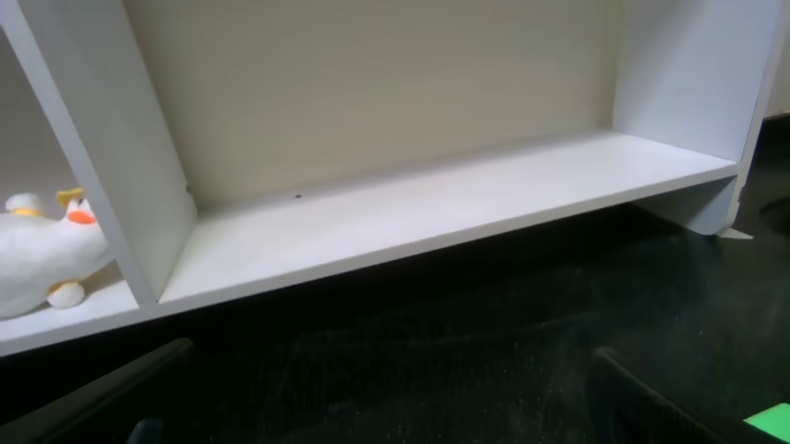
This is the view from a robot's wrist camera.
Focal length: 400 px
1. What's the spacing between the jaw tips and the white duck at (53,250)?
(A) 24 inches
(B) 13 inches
B
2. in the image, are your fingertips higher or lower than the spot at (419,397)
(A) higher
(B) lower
A
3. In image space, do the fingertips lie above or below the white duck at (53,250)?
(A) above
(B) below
B
